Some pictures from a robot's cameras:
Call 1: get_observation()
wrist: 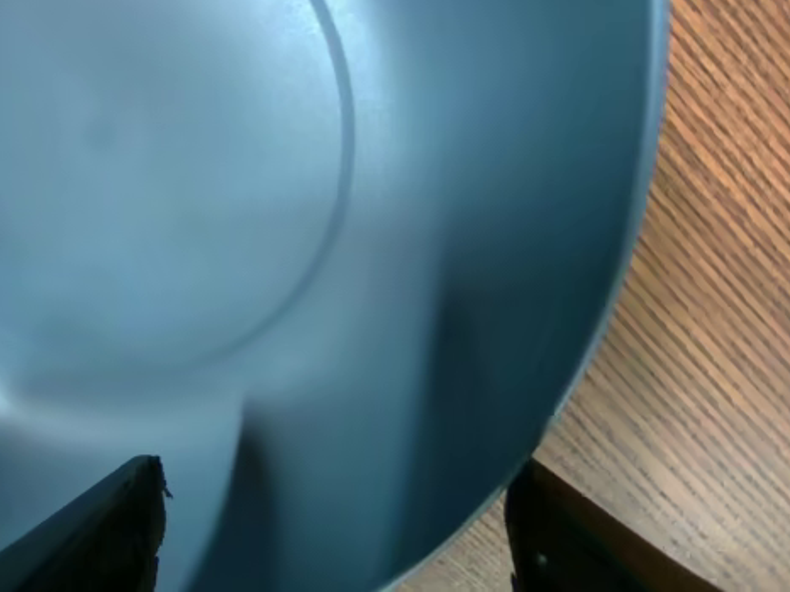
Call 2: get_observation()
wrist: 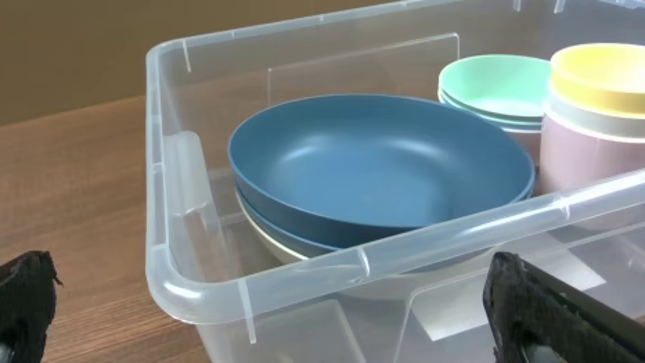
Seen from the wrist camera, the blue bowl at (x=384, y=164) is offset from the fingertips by 9.3 cm to the right.
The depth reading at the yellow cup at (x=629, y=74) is 27.4 cm.
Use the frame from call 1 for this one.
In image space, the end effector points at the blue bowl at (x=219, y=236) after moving up.
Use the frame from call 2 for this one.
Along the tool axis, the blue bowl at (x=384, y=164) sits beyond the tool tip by 24.7 cm.
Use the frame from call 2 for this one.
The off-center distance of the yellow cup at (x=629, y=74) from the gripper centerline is 22.0 cm to the right.
